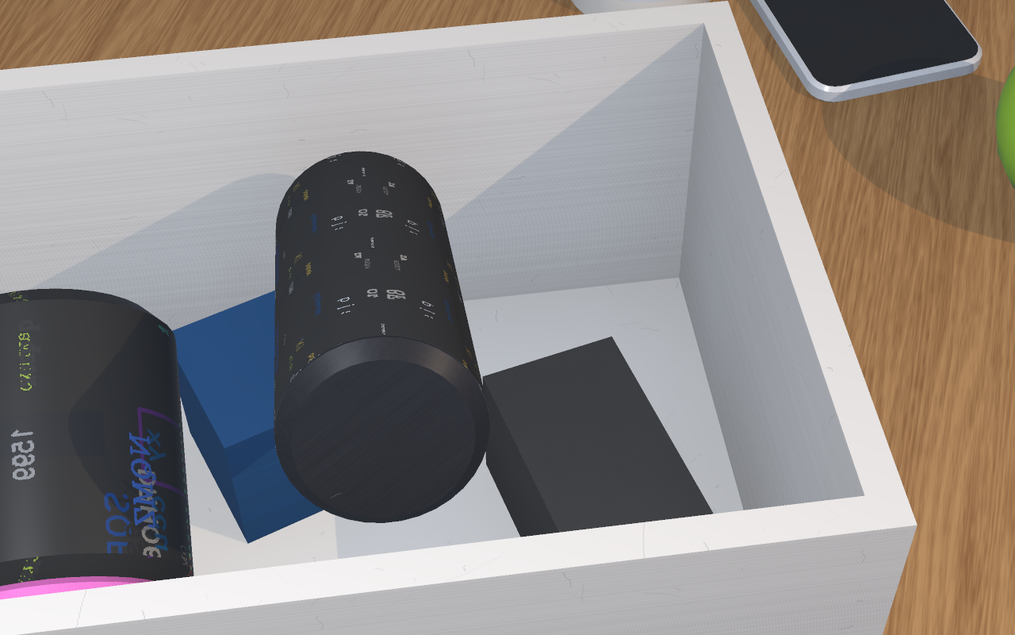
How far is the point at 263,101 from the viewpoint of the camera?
499 millimetres

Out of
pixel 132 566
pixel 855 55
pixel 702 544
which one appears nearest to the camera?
pixel 702 544

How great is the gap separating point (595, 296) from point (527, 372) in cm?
9.0

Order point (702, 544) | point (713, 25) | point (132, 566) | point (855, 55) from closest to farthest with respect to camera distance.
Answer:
point (702, 544) → point (132, 566) → point (713, 25) → point (855, 55)

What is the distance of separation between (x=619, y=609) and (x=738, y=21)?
369mm

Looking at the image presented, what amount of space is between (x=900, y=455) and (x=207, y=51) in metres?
0.26

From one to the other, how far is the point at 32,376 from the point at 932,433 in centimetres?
29.4

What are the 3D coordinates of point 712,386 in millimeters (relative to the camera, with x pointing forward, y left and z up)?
(548, -70, -24)

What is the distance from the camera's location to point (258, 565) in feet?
1.67

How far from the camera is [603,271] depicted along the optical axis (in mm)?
579

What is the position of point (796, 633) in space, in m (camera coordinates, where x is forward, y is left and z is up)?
(0.407, -0.073, -0.080)

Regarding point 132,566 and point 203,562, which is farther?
point 203,562

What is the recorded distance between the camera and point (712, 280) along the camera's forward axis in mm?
529

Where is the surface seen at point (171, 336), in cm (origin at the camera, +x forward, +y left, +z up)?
(48.3, 10.1, -0.6)

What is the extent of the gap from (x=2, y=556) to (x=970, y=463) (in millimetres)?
309

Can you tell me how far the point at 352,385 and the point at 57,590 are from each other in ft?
0.35

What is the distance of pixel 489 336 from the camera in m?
0.57

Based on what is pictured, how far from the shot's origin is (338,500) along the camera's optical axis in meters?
0.40

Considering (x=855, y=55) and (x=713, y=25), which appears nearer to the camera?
(x=713, y=25)

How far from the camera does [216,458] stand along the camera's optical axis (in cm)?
50.4

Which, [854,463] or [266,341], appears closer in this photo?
[854,463]

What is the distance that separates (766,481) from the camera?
1.583 feet

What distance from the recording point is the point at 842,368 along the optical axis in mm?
407
